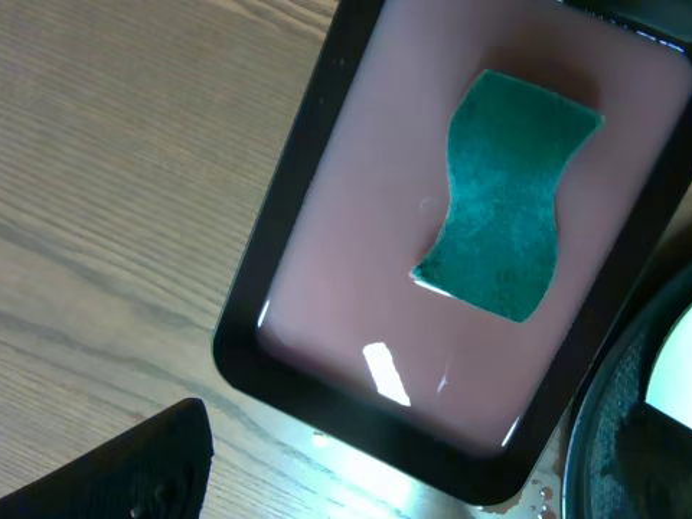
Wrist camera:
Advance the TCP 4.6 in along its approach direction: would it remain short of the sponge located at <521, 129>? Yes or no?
Yes

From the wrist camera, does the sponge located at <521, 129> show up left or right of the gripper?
Right

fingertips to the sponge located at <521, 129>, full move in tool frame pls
Right by 2.1 in, then up by 1.1 in, then forward by 6.5 in

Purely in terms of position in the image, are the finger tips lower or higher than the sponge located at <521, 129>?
Lower

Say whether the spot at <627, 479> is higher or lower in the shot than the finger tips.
Lower

